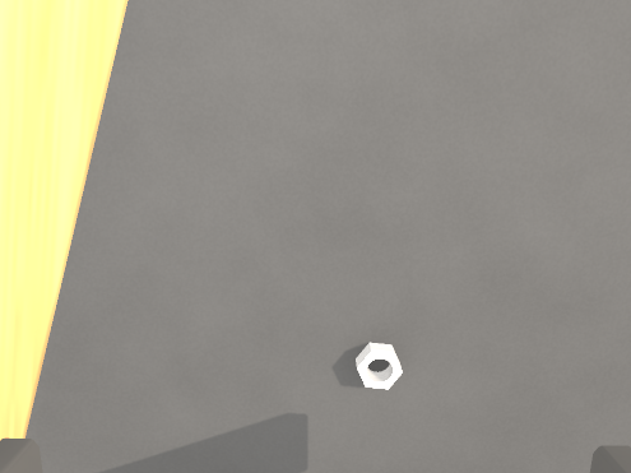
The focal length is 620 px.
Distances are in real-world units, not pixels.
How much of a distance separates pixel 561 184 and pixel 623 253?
0.076 ft

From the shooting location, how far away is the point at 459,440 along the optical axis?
0.16 meters

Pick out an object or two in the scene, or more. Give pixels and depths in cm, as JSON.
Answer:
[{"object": "nut", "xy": [381, 376], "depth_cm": 15.0}]

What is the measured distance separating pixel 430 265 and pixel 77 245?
0.08 metres

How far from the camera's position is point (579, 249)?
144 mm

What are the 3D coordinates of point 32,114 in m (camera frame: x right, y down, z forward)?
(-0.062, -0.027, 0.137)

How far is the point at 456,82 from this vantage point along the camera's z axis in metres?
0.13

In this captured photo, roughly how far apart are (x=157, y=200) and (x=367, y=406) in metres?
0.07

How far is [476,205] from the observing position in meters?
0.14

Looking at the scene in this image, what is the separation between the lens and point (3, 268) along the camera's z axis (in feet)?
0.48

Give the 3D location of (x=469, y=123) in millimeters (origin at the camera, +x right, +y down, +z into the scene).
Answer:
(34, -25, 136)

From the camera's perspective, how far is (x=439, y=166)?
139 millimetres

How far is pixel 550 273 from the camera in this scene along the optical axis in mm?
146

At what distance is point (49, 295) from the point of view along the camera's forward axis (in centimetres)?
14.8
